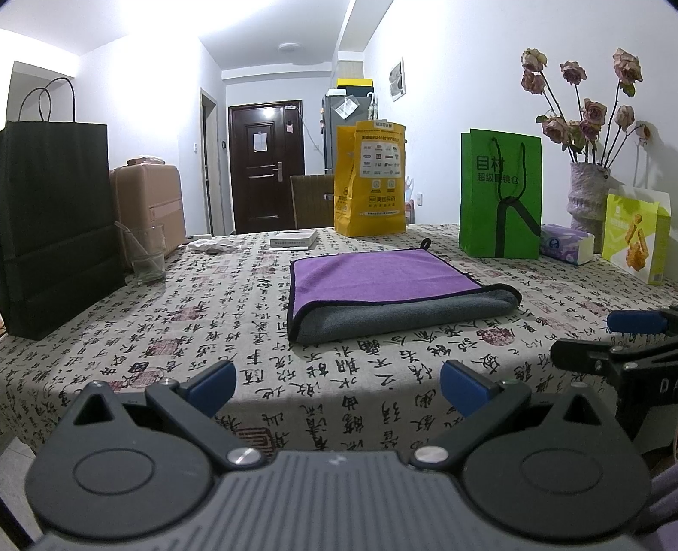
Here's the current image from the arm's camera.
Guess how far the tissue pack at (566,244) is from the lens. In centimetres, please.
57.0
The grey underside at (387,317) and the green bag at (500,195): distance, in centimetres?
42.4
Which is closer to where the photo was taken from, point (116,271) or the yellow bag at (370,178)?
point (116,271)
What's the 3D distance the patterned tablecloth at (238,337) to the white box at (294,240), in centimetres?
42.3
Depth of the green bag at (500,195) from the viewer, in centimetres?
58.4
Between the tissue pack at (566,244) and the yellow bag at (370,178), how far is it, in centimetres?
50.1
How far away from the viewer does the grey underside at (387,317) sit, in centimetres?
34.2
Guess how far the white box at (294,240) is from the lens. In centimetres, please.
73.8
